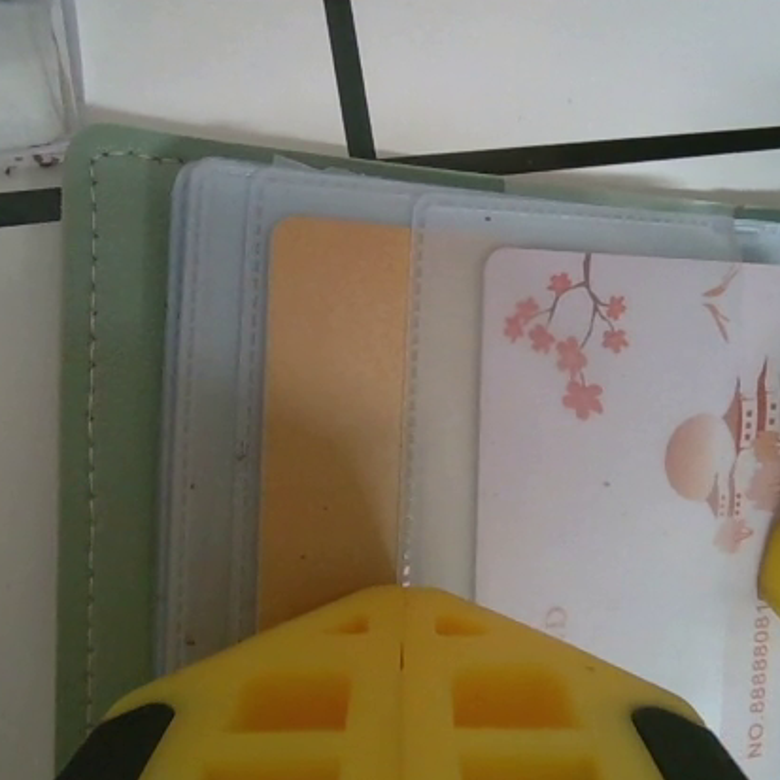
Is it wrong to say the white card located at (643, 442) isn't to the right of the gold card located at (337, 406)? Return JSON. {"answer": "yes"}
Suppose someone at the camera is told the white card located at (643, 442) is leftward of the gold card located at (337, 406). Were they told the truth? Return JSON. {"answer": "no"}
